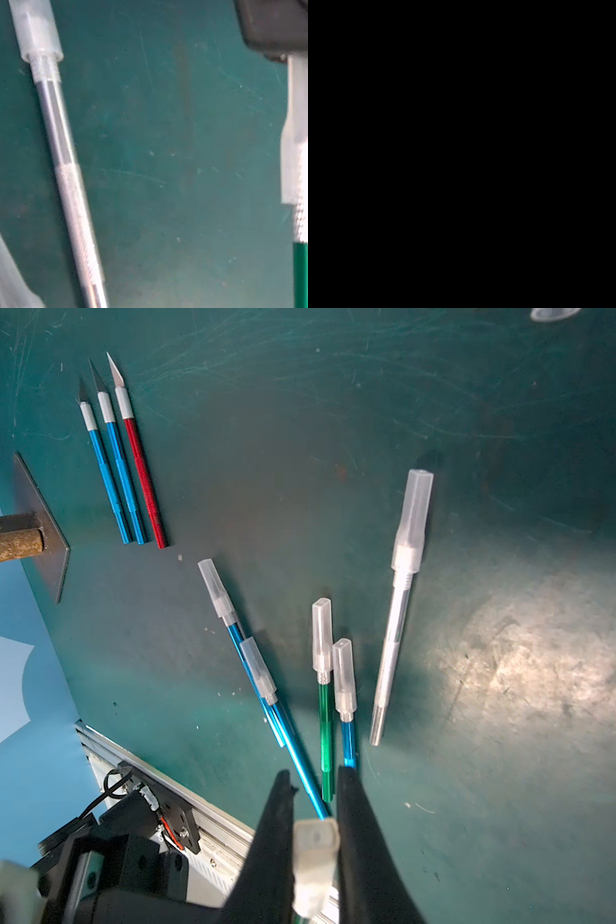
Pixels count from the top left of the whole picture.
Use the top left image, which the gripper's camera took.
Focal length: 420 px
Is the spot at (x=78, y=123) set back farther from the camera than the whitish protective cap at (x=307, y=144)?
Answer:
yes
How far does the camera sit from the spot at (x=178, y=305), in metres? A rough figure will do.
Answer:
0.17
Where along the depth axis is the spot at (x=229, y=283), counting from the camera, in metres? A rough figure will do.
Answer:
0.18
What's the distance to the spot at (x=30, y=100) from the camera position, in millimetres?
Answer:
166
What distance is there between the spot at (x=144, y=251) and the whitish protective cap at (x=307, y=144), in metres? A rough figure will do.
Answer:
0.10
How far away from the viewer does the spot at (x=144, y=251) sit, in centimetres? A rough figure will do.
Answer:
17
